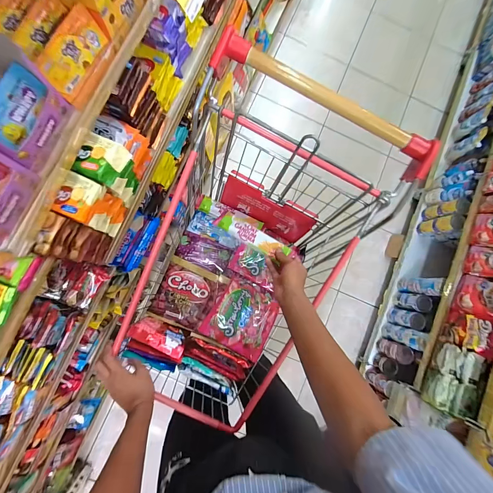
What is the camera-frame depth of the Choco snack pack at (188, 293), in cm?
74.3
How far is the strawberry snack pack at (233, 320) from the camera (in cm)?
72.9
